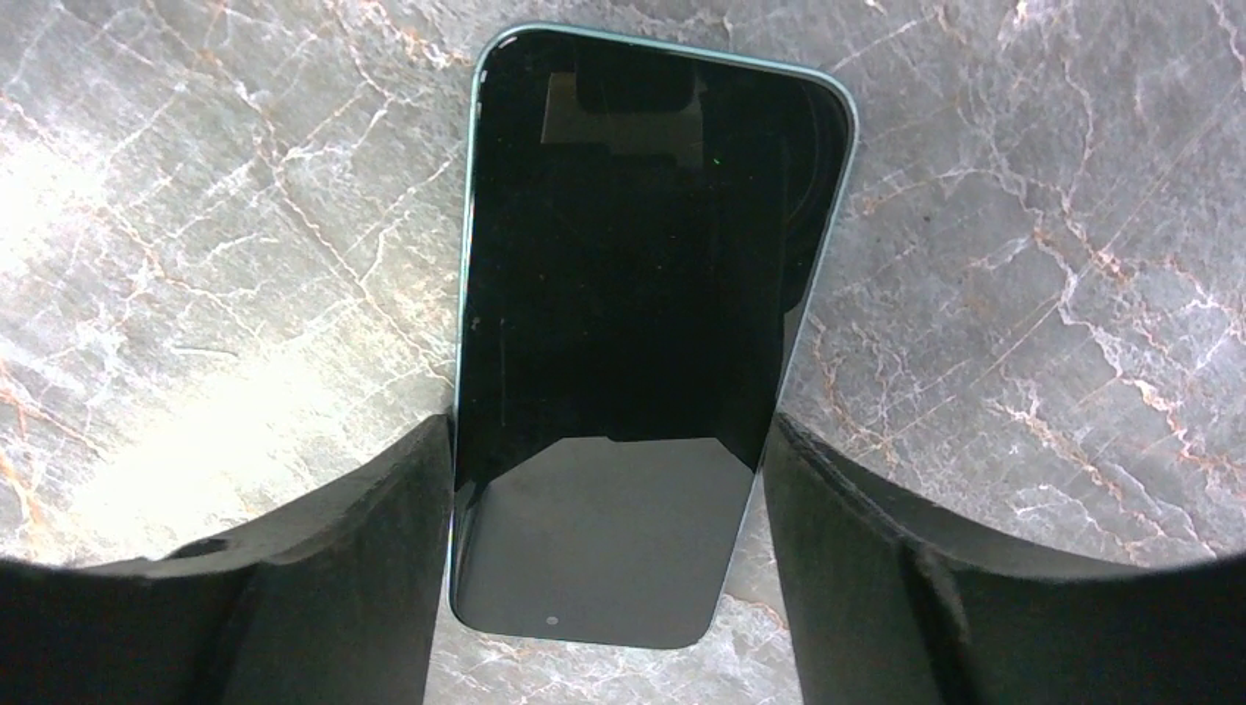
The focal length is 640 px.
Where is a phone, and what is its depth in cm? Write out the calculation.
Pixel: (645, 248)
Edge pixels: (459, 319), (786, 367)
Apparent size = sqrt((786 - 459)^2 + (367 - 319)^2) = 331 px
True size ≈ 7.4 cm
Depth = focal length * true size / apparent size = 640 * 7.4 / 331 = 14.3 cm
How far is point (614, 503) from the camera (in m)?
0.16
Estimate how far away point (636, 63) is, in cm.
11.6
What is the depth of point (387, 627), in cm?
9.7
